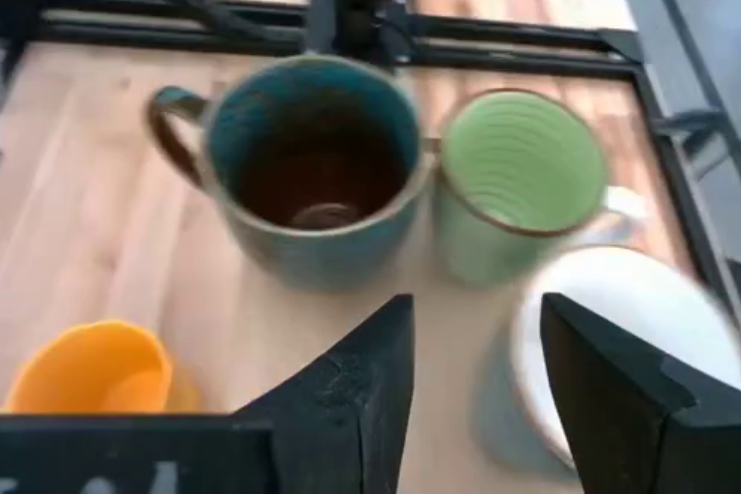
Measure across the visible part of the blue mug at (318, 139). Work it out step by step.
True size: about 9.7 cm
Opposite edges: (226, 217), (391, 79)
Size in the image = sqrt((391 - 226)^2 + (217 - 79)^2) = 215 px
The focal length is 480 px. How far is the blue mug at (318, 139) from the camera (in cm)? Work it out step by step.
Distance = focal length * true size / size in the image = 480 * 9.7 / 215 = 21.7 cm
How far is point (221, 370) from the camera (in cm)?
39.8
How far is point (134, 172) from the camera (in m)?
0.474
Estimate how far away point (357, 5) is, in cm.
53.7
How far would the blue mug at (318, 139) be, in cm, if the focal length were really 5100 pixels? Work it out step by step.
Distance = focal length * true size / size in the image = 5100 * 9.7 / 215 = 230.1 cm
